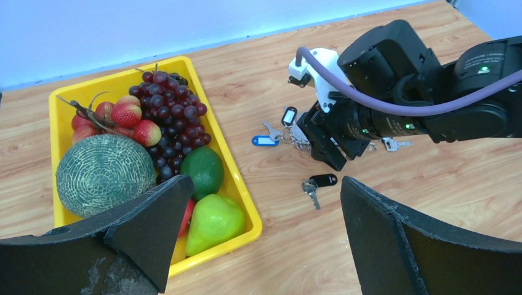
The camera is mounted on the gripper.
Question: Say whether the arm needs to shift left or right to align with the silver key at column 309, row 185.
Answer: Right, that's it.

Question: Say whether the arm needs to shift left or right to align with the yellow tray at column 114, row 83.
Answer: Left, that's it.

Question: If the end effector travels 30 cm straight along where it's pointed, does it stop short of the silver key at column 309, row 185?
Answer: No

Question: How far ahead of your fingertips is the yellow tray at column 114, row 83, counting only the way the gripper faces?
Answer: 31.4 cm along the approach axis.

